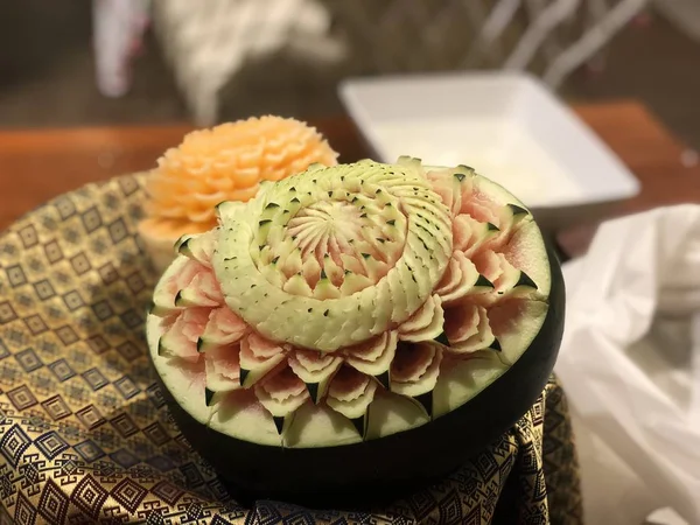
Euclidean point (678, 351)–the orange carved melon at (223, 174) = 40.6 centimetres
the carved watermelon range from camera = 59.8 centimetres
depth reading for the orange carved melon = 78.1 centimetres
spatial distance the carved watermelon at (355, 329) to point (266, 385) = 6.2 centimetres
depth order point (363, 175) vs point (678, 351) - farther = Point (678, 351)
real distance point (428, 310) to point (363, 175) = 10.5 centimetres
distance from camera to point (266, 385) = 61.7 centimetres
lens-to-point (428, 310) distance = 60.5 centimetres
